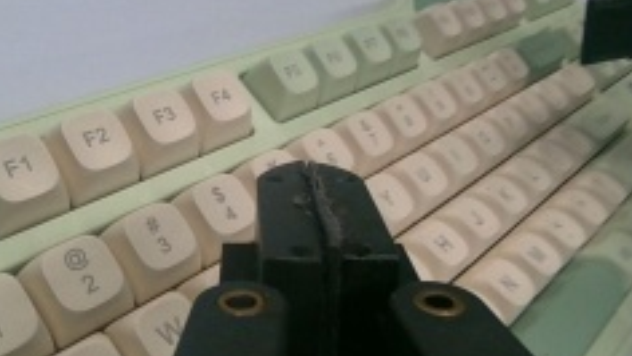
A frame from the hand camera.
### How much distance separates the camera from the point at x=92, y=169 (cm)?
Estimated at 12.2 cm.

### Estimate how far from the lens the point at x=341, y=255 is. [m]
Maybe 0.079 m.

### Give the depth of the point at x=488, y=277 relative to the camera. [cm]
Looks like 16.5 cm.

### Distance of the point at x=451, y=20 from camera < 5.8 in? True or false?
false

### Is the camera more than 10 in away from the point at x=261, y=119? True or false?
false

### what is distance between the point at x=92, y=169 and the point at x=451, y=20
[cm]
Just about 15.9 cm.

